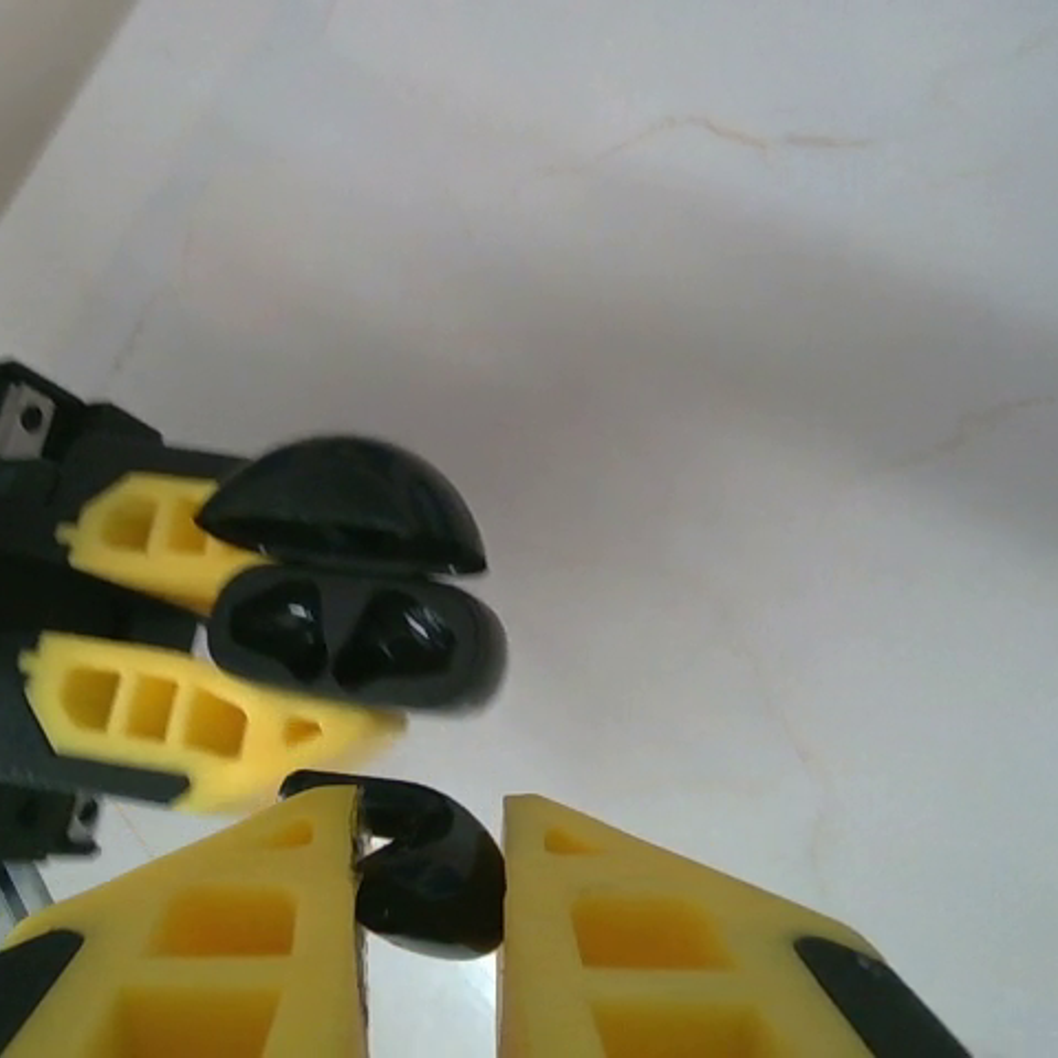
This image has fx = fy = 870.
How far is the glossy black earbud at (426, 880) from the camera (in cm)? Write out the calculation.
True size ≈ 2.0 cm
Endpoints: (363, 777), (473, 958)
Apparent size = √((473 - 363)² + (958 - 777)²) = 212 px
Distance = focal length × true size / apparent size = 870 × 2.0 / 212 = 8.2 cm
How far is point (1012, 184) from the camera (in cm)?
25.1
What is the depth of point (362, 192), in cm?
39.3
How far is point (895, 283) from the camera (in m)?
0.261
